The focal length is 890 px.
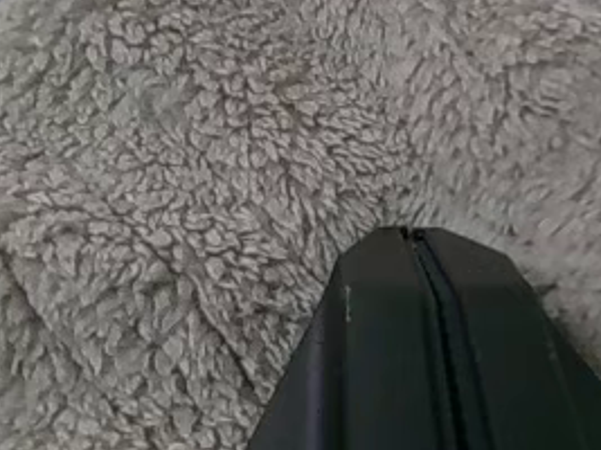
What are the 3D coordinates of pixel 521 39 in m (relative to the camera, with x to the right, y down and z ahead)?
(0.025, -0.021, 0.098)

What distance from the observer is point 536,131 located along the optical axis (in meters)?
0.10

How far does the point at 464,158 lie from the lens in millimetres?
97

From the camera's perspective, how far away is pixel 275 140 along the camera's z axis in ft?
0.32

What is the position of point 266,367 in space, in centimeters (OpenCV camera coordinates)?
(-0.3, 1.4, 9.0)

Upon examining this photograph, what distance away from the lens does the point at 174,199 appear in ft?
0.31

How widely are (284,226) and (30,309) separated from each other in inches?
1.07

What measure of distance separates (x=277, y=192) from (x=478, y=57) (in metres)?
0.03

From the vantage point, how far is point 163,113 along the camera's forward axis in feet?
0.32

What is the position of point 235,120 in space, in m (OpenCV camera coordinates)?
(-0.007, -0.012, 0.099)

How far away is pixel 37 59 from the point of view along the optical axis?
9.7 cm

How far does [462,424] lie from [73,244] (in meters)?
0.04

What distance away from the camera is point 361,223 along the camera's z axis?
0.316ft

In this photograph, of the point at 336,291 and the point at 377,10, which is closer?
the point at 336,291

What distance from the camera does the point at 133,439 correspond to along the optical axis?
0.282 feet

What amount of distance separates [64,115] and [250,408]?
0.04 meters

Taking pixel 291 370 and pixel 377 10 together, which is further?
pixel 377 10

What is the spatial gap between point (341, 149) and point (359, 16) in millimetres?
16

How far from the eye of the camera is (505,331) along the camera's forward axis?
0.07 metres

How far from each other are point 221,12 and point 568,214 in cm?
4.5
